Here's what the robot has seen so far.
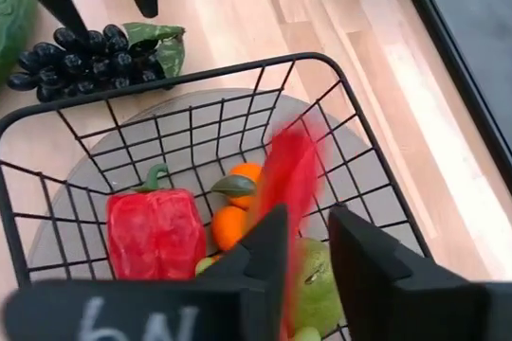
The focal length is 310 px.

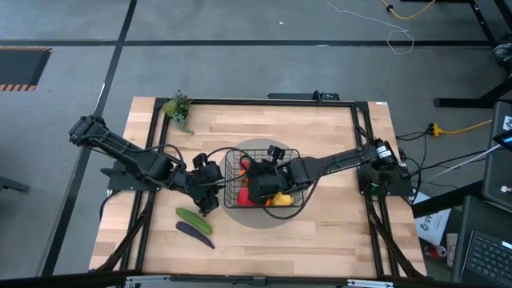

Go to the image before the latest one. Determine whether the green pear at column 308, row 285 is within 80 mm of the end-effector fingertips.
no

